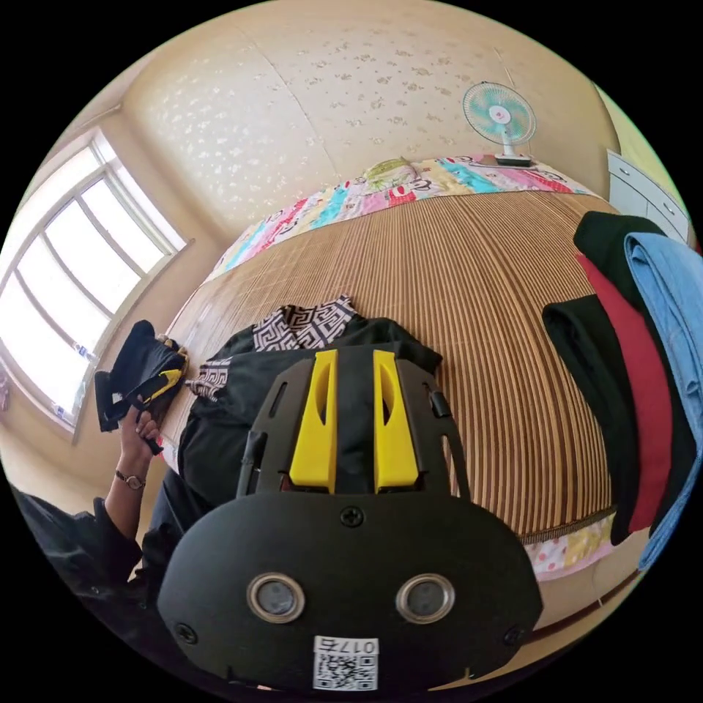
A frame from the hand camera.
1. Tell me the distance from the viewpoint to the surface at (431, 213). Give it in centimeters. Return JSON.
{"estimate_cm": 55.3}
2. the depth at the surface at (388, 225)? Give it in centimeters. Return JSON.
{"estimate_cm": 60.0}
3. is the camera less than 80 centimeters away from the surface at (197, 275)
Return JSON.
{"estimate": false}
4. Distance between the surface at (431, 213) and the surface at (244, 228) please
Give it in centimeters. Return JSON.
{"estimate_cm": 205.3}
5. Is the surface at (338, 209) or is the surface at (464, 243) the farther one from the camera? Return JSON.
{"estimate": "surface at (338, 209)"}
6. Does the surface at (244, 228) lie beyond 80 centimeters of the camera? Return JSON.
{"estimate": true}
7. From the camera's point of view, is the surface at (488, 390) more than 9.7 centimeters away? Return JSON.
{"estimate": true}
